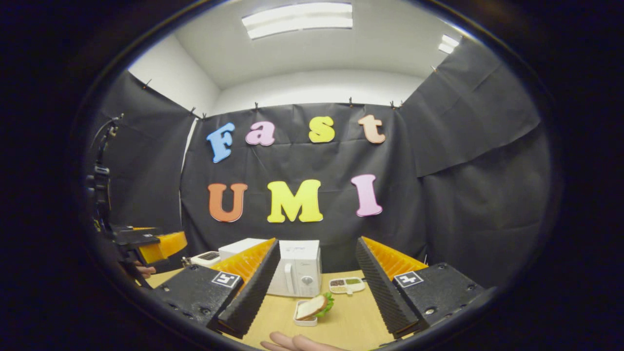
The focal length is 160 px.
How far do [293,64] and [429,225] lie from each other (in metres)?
2.824

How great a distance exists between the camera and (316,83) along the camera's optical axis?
1.832 m

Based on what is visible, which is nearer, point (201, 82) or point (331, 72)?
point (201, 82)

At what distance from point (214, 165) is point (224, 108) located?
1.407 m

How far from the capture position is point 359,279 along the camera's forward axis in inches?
24.17

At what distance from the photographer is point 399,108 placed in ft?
3.871

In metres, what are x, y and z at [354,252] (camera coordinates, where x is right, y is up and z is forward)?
(0.251, -0.531, 0.869)

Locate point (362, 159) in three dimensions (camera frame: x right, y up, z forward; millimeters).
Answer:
(342, 150, 1061)

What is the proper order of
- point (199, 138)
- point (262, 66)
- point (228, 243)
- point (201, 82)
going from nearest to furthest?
point (228, 243) < point (199, 138) < point (201, 82) < point (262, 66)

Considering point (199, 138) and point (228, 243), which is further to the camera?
point (199, 138)

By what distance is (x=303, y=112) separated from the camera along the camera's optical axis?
3.909 ft

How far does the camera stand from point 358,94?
1.742 meters

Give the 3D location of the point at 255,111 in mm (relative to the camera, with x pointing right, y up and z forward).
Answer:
(-518, 669, 1196)

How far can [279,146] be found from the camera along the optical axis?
3.647 ft

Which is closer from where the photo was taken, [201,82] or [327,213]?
[327,213]

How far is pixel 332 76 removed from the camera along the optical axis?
6.203ft

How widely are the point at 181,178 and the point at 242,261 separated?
127.4 cm

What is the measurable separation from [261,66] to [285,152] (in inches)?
78.78

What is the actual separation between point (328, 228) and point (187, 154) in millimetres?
1256

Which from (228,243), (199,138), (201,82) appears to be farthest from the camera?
(201,82)

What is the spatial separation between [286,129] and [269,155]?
0.898 feet

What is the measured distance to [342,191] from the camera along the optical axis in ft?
3.288

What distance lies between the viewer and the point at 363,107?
121.7cm
